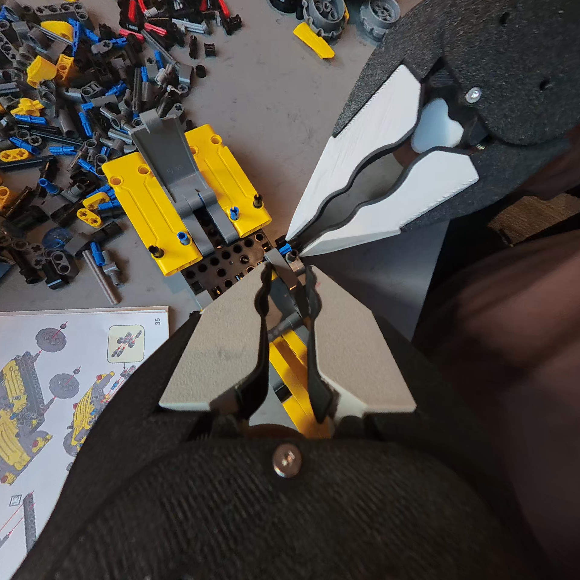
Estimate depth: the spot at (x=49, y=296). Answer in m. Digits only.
0.152
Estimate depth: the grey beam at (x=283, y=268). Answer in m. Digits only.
0.146
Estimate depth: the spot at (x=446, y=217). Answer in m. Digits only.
0.126
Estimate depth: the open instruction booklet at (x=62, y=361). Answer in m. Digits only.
0.147
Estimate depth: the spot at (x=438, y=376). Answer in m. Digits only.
0.071
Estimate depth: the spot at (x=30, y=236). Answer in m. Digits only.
0.154
